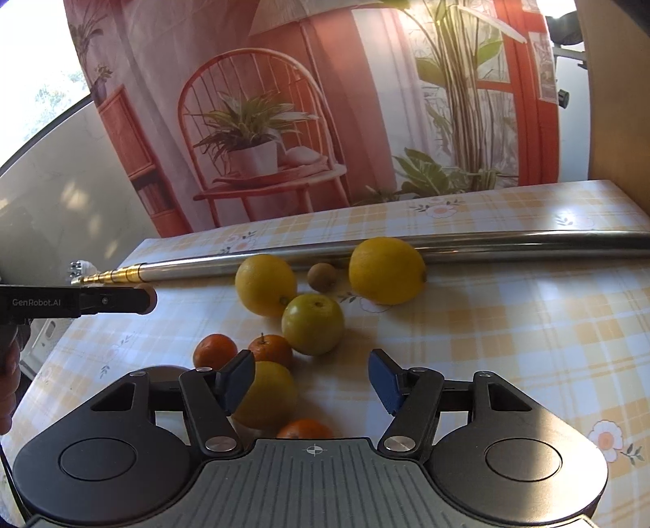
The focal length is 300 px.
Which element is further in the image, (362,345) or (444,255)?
(444,255)

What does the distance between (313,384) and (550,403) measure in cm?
17.1

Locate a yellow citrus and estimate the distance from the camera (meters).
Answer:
(268, 394), 0.178 meters

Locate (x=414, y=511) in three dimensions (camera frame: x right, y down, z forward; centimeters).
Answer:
(1.7, 3.8, 3.8)

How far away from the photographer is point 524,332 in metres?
0.185

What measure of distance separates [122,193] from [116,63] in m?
0.618

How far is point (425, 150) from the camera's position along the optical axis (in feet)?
1.877

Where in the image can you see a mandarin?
(305, 429)

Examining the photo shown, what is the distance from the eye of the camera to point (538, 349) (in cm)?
17.1

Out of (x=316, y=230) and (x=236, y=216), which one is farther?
(x=236, y=216)

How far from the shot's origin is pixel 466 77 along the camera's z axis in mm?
427

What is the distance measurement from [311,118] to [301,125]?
3.1cm

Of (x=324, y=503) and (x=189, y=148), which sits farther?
(x=189, y=148)

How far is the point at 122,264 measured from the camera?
55.7cm

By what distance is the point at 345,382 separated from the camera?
0.212 metres

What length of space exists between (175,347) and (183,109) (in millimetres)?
670

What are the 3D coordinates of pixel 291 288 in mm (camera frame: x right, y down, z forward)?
(-17, 3, 265)

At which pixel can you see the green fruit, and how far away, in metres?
(313, 323), 0.214 metres

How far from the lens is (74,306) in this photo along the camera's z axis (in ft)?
0.489

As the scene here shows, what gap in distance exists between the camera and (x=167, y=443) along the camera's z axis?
53 millimetres
